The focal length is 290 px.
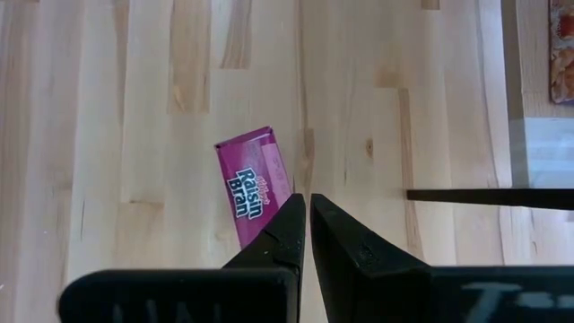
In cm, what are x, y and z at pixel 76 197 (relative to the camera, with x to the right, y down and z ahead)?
(-20.9, 4.0, 28.7)

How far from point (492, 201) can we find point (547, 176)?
0.03 metres

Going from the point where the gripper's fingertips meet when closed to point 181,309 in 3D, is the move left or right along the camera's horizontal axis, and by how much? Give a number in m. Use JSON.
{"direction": "left", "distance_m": 0.023}

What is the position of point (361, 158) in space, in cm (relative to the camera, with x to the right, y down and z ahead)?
(8.3, 0.0, 31.5)

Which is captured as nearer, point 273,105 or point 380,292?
point 380,292

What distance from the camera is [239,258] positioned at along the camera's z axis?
0.202 ft

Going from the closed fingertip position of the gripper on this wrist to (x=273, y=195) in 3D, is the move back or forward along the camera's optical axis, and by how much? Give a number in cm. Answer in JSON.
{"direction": "forward", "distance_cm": 7.0}

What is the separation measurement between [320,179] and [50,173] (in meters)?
0.27

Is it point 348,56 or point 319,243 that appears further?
point 348,56

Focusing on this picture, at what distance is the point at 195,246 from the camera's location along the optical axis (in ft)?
0.96

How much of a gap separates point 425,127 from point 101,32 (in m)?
0.37

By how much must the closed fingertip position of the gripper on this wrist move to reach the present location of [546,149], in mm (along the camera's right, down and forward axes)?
(146, -24, 63)

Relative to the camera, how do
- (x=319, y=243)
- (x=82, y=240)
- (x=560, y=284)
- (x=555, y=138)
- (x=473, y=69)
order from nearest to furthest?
(x=560, y=284), (x=319, y=243), (x=555, y=138), (x=82, y=240), (x=473, y=69)

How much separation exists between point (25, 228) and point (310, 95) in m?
0.32

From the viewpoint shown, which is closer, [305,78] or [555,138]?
[555,138]

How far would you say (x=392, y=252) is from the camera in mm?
64

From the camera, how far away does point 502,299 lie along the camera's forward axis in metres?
0.03

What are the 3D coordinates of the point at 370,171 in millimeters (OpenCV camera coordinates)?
(93, 15, 315)

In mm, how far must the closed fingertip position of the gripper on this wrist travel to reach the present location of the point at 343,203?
208

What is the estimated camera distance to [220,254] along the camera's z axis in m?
0.29

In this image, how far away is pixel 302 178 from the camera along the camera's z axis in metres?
0.31

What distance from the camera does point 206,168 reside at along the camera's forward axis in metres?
0.30

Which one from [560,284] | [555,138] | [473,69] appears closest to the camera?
[560,284]

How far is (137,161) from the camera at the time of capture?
0.969 ft

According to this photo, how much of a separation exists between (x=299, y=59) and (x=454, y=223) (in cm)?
24.9

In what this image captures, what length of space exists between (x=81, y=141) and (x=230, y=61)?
17.3cm

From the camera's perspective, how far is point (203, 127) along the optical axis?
0.30m
